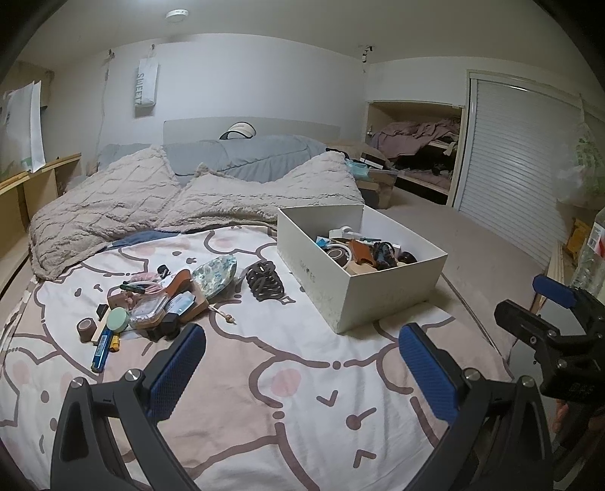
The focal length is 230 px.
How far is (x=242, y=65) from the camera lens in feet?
3.177

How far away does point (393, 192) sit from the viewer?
128.5 cm

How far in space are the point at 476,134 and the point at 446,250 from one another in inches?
29.41

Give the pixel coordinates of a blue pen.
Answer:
(100,351)

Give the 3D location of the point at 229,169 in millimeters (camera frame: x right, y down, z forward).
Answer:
(-313, -394, 940)

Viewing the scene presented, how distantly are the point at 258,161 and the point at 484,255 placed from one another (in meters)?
1.023

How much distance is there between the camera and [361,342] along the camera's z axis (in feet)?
1.110

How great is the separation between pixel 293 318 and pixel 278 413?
17.3cm

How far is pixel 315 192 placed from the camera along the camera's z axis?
0.704 meters

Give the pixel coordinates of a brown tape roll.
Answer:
[86, 328]

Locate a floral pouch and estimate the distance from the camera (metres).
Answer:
[216,272], 0.428 metres

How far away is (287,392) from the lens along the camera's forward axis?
0.853ft

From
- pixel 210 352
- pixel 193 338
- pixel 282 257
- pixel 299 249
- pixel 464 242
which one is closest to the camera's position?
pixel 193 338

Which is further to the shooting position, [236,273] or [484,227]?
[484,227]

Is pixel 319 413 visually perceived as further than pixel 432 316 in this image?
No

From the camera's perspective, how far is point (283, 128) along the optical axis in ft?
4.207

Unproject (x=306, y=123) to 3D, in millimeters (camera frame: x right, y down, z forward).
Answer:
(39, -878, 1321)

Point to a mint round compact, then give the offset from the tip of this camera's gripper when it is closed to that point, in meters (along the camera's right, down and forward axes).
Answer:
[116, 319], offset (-0.318, 0.071, 0.169)

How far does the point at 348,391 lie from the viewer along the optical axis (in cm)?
26.0

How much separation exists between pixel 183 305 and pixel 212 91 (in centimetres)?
123.9

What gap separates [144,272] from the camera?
17.97 inches
